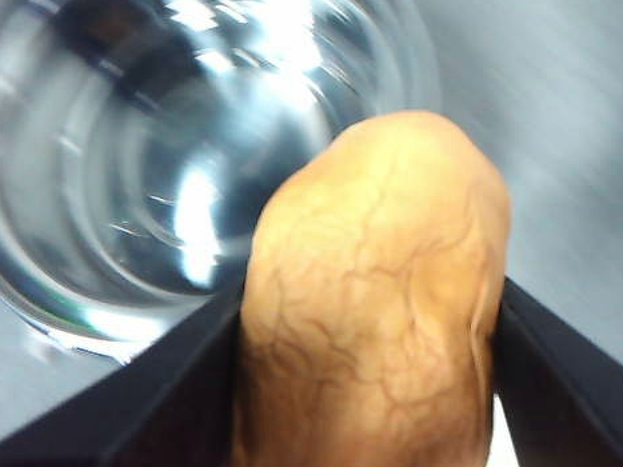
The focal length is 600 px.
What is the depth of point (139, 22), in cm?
37.9
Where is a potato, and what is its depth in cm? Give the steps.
Pixel: (374, 286)
Endpoints: (246, 285), (496, 306)
Size in the image = √((496 - 246)² + (306 - 285)²) = 251 px
Physical size ≈ 4.2 cm
Distance = focal length × physical size / size in the image = 600 × 4.2 / 251 = 10.0 cm
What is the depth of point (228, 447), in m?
0.103
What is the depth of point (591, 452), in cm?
7.5
